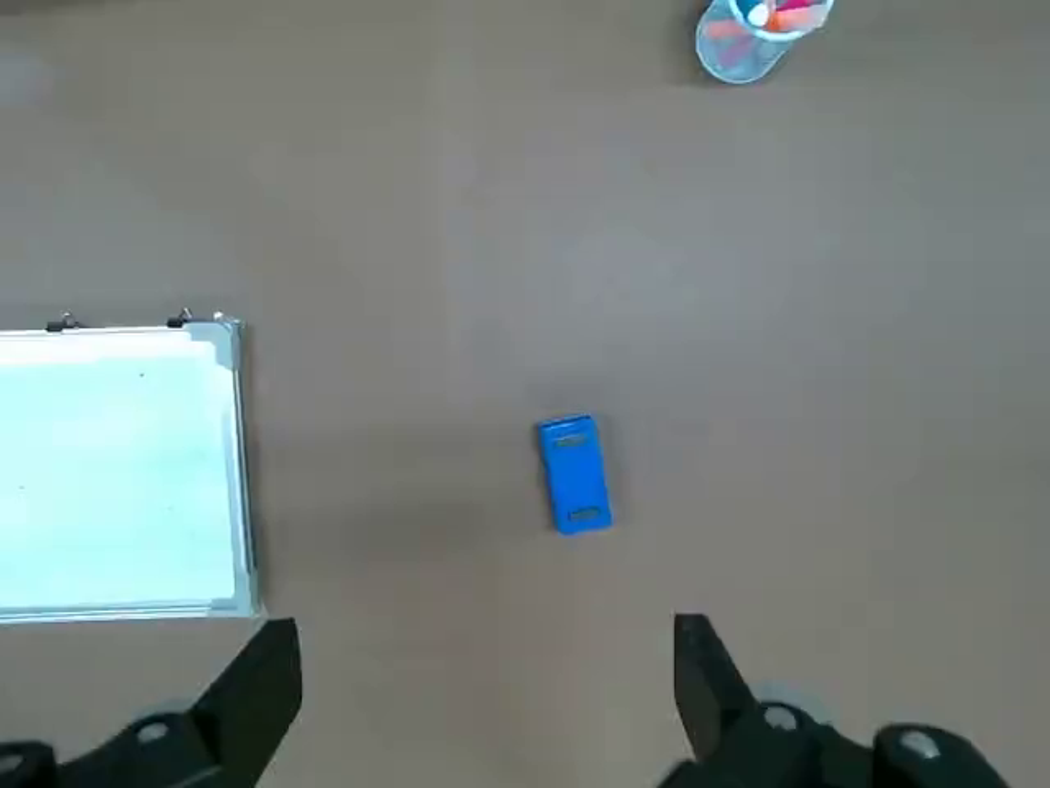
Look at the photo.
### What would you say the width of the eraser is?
About 56mm.

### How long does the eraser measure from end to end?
About 112mm.

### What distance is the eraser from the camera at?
About 603mm.

